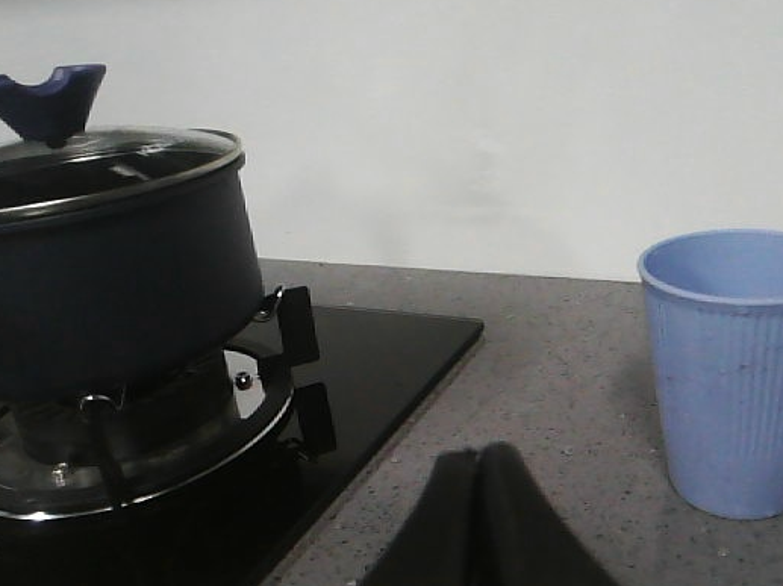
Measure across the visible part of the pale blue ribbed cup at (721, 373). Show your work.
Real size ≈ 12.4 cm
Edge pixels: (690, 504), (757, 230)
Size in pixels = √((757 - 690)² + (504 - 230)²) = 282 px
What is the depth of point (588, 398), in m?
0.42
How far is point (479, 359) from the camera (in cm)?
48.1
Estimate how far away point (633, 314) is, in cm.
51.8
